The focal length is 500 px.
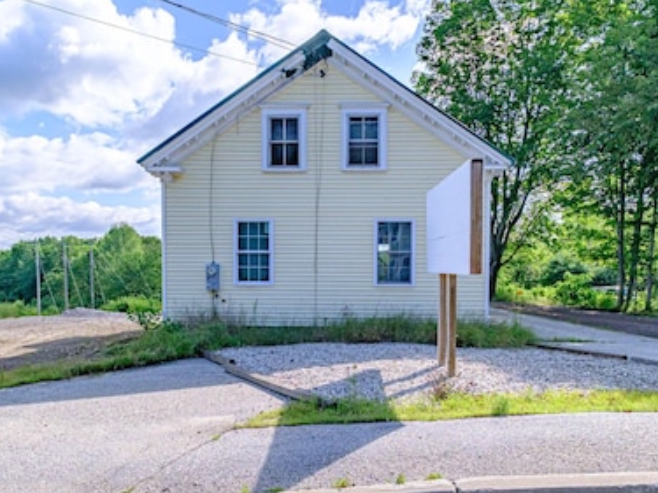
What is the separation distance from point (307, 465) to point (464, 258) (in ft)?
11.1

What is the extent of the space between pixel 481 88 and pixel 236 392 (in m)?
24.3

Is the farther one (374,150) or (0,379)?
(374,150)

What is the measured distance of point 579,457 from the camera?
3.79m

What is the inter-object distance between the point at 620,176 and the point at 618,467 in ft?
73.3

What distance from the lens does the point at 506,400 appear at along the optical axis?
5443mm

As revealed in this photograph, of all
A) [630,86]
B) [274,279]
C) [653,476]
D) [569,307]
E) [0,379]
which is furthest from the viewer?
[569,307]

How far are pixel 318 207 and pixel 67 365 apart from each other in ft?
23.1

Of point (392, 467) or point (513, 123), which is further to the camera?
point (513, 123)

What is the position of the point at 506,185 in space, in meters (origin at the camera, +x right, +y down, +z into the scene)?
(9.37, -3.16, 26.84)

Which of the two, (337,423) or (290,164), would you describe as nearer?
(337,423)

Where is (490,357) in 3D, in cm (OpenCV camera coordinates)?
(294, 204, 899)

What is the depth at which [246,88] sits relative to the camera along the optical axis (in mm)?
13051

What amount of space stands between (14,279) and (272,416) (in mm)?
70545

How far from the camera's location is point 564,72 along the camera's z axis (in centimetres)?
2509

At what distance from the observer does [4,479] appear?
3759mm

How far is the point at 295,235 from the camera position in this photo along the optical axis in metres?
13.1

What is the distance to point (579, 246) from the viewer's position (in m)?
31.6

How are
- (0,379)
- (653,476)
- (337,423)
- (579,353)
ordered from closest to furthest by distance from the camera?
(653,476), (337,423), (0,379), (579,353)

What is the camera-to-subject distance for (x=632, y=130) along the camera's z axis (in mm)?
19242

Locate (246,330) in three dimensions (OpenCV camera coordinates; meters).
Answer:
(-2.01, 2.07, 11.84)

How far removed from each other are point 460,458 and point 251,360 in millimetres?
5591

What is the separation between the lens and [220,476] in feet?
12.0
